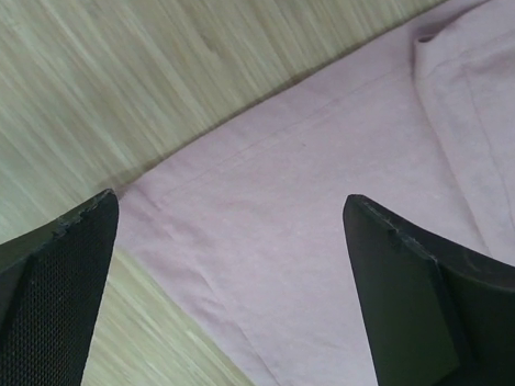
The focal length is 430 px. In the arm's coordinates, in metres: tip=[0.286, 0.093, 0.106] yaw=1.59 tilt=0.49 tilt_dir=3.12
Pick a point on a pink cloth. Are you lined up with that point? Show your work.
Pink cloth: at (454, 120)
Spot straight below the gripper: (232, 119)
Offset right in the image ~ 0.119 m
Offset up in the image ~ 0.003 m
Image right, in the arm's axes = (cos(yaw), sin(yaw)) = (cos(1.59), sin(1.59)) = (-0.019, 1.000)
Image up, in the arm's axes = (-sin(yaw), cos(yaw)) = (-1.000, -0.019)
Move = offset right * image right + offset up * image up = 0.119 * (-0.019, 1.000) + 0.003 * (-1.000, -0.019) = (-0.005, 0.119) m
Target = tip + move = (0.286, 0.093) + (-0.005, 0.119) = (0.281, 0.212) m
Distance to move = sqrt((-0.005)**2 + 0.119**2) = 0.119 m
Lined up (within 0.02 m)? 0.119 >= 0.02, so no
